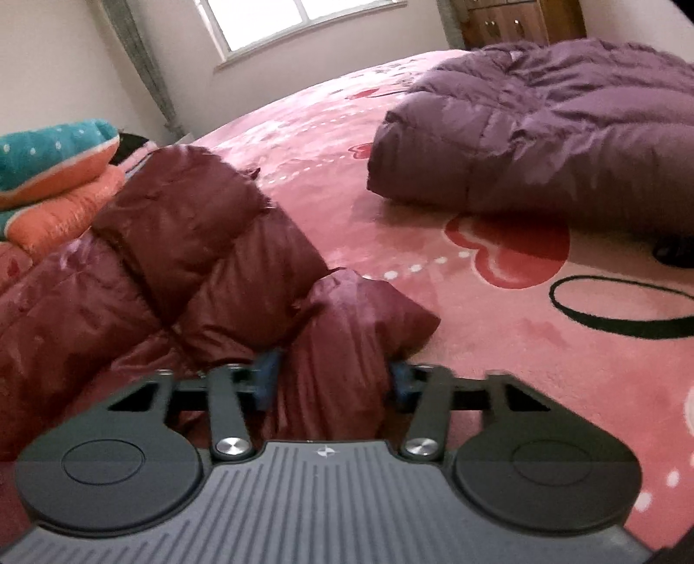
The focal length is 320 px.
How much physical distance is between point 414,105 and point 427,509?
0.752 feet

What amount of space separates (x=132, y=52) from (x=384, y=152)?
2568 millimetres

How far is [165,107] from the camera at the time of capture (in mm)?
1806

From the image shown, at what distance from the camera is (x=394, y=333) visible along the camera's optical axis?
13.1cm

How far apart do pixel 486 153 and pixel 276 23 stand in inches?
90.82

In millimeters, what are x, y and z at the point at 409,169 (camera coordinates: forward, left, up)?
(204, -42, 80)

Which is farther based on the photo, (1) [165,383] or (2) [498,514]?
(1) [165,383]

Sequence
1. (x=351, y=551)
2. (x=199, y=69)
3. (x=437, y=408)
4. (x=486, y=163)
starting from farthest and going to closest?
(x=199, y=69) > (x=486, y=163) > (x=437, y=408) > (x=351, y=551)

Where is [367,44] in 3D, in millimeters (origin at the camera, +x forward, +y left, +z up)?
(1702, -142, 1636)

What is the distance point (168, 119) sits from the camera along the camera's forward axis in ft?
6.136

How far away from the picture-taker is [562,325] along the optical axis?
0.134 meters

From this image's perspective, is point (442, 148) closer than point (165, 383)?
No

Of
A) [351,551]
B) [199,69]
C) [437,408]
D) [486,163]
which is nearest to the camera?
[351,551]

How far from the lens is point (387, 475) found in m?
0.054

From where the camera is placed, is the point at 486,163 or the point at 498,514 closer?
the point at 498,514

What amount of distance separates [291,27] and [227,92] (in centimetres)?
63.8

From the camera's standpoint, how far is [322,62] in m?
1.772

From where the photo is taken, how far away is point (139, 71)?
1.578 meters

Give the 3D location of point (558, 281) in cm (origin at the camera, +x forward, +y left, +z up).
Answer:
(15.0, -11.7, 0.4)

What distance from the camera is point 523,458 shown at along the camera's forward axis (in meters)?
0.052

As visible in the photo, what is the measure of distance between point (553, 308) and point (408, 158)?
0.131 meters

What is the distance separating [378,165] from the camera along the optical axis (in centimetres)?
21.6

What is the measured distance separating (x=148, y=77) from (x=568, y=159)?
2.597 metres
